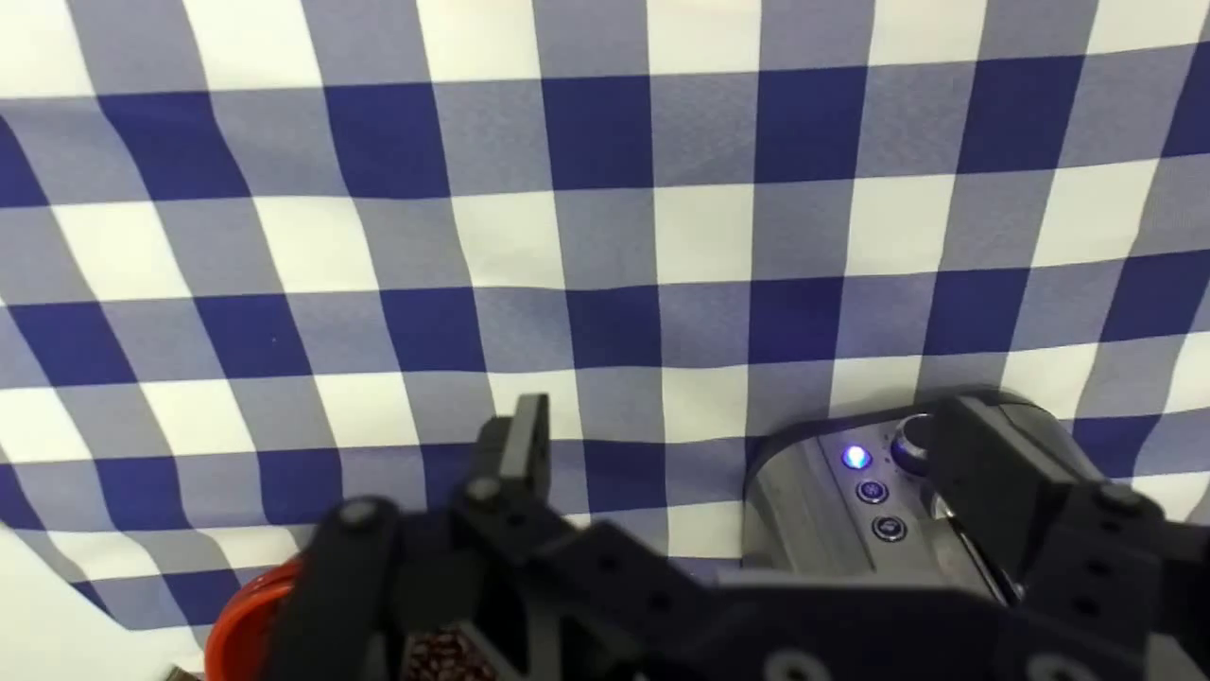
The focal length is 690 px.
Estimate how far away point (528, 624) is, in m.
0.10
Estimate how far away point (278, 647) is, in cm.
8.3
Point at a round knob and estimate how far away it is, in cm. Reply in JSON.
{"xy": [913, 431], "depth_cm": 29.2}
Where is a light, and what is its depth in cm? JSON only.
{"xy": [855, 457], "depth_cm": 30.0}
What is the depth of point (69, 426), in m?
0.34
